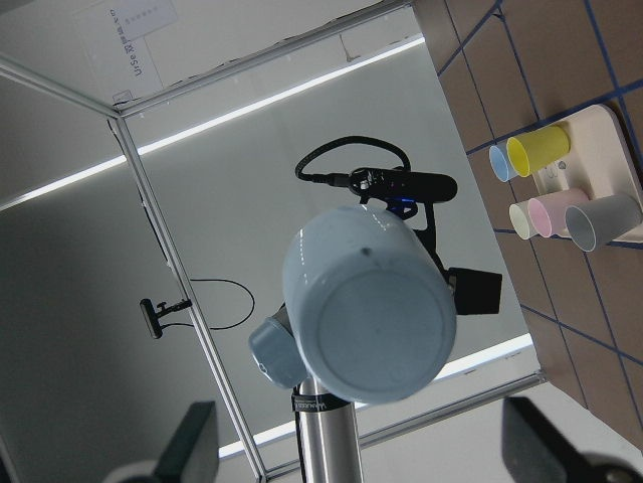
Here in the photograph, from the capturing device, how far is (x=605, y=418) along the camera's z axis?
3.630 ft

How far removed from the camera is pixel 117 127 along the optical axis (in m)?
1.338

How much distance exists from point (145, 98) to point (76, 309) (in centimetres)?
154.0

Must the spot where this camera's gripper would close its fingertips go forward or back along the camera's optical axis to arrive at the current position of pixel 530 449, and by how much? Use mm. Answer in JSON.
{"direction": "back", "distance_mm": 33}

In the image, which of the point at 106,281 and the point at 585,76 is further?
the point at 106,281

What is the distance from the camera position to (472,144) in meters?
1.282

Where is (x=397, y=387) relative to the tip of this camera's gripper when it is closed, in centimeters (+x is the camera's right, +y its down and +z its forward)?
(2.1, 0.8, 5.3)

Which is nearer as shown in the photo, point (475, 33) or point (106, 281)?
point (475, 33)

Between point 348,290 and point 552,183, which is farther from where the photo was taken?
point 552,183

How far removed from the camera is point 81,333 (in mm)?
2446

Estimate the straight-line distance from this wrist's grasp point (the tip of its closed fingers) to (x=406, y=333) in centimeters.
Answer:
6.0

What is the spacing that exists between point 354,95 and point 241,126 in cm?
58.2

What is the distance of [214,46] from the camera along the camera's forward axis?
231.6 cm

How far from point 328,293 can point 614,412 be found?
3.672 feet

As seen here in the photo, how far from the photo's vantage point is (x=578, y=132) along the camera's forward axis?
77.7cm

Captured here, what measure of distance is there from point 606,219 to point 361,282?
62.7cm

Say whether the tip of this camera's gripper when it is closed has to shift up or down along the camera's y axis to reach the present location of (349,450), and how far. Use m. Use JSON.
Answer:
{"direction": "down", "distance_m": 0.204}

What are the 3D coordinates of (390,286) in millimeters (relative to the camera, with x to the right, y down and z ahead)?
(28, 21, 209)

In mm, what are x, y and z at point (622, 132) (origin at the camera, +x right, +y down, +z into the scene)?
(429, -154, 672)

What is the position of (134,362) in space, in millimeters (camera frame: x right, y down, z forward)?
(-1024, 657, 2458)

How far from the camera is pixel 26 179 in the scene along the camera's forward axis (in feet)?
7.707

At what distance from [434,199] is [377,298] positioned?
0.179m

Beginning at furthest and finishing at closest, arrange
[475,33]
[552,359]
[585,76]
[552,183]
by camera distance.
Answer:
[552,359]
[475,33]
[552,183]
[585,76]

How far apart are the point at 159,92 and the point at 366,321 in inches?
52.76

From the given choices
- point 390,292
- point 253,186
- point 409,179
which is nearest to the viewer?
point 390,292

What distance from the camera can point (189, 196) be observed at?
93.71 inches

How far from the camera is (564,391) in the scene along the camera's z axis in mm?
1306
